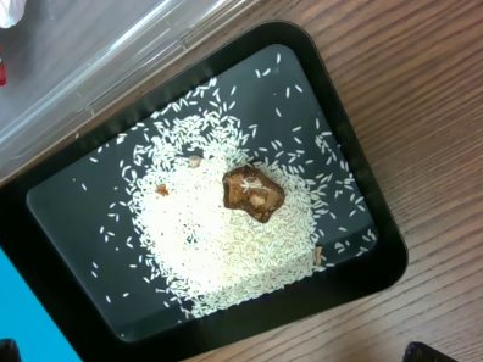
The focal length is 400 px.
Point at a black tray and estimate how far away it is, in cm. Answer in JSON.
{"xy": [118, 358], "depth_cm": 35.7}
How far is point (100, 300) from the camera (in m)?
0.36
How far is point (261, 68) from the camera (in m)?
0.27
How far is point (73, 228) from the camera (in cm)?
33.8
